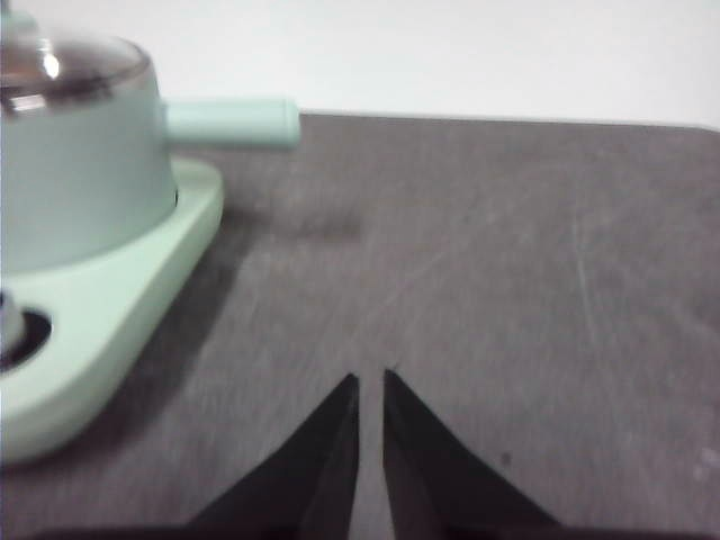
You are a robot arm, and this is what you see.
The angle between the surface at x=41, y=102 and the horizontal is 73 deg.
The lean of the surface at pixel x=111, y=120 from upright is 2 deg.
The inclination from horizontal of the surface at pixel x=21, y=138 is 89 deg.
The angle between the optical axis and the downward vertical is 56 deg.
